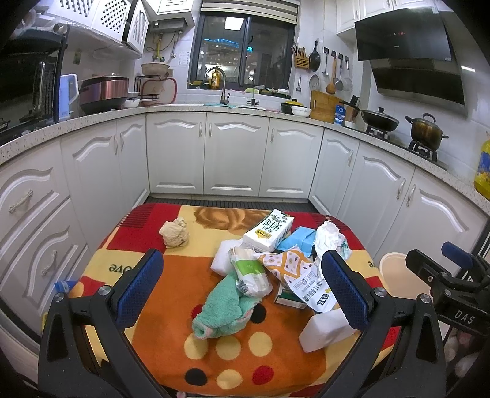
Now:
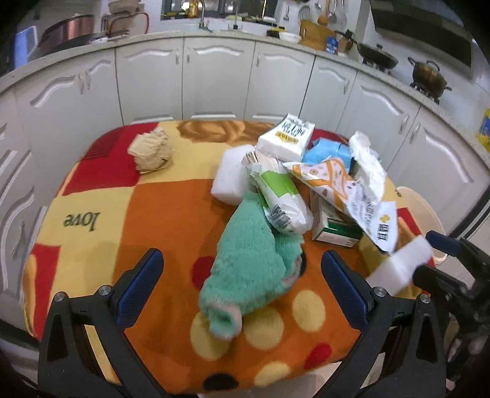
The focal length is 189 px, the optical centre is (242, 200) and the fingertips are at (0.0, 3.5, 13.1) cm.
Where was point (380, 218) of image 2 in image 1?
[325, 289]
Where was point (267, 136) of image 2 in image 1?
[249, 233]
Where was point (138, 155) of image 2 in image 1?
[166, 236]
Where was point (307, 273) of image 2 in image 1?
[264, 321]
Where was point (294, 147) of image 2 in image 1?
[266, 241]
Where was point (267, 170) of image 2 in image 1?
[239, 259]
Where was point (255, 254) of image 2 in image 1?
[223, 304]
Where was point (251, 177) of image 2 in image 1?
[231, 262]
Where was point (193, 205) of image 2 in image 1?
[198, 274]
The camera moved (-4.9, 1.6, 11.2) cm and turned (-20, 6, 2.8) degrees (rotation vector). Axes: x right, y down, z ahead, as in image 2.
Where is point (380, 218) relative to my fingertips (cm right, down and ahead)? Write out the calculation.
In image 1: (325, 289)
Lens distortion: too large to triangulate
Depth by eye ≈ 16.1 cm
Right of the camera ≈ 14.6 cm
Down from the camera ≈ 1.9 cm
Offset = (right, down, depth) − fingertips = (14.6, 1.9, 16.1) − (0.0, 3.5, 13.1) = (14.6, -1.6, 3.0) cm
Is that point where the fingertips would close? no
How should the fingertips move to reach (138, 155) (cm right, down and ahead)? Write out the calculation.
In image 1: (166, 236)
Lens distortion: too large to triangulate
Depth by eye ≈ 19.7 cm
Right of the camera ≈ -12.4 cm
Down from the camera ≈ -5.5 cm
Offset = (right, down, depth) − fingertips = (-12.4, -5.5, 19.7) − (0.0, 3.5, 13.1) = (-12.4, -9.0, 6.6) cm
Is that point where the fingertips would close? no
